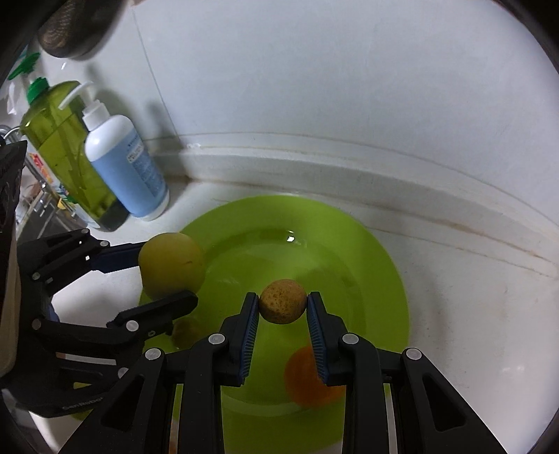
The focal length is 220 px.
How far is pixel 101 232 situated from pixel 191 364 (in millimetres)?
301

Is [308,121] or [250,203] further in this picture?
[250,203]

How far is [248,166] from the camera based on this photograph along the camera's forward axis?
0.221 metres

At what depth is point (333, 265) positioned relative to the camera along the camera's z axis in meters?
0.174

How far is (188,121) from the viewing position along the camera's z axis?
0.200 metres

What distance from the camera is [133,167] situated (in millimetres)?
171

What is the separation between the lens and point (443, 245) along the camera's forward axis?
18.0 centimetres

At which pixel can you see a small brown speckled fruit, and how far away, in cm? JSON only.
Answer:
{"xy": [283, 306], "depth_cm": 11.0}

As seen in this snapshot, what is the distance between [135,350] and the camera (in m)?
0.080

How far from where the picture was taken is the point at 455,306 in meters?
0.146

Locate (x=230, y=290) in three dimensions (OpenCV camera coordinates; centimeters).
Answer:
(-4.3, 4.2, 17.4)

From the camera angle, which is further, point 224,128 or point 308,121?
point 224,128

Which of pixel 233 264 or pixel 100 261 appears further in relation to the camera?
pixel 233 264

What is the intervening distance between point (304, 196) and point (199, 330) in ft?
0.552

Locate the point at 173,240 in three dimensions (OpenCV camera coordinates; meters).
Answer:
(-0.071, 0.000, 0.127)

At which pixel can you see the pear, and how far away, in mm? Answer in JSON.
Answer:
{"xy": [171, 264], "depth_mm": 120}

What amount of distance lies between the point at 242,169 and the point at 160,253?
0.142 m

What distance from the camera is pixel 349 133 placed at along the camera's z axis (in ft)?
0.555

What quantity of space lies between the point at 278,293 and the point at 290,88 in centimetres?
15.9

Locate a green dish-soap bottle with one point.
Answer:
(63, 147)

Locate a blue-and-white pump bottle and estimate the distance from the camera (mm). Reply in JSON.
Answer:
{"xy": [128, 168], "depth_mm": 166}
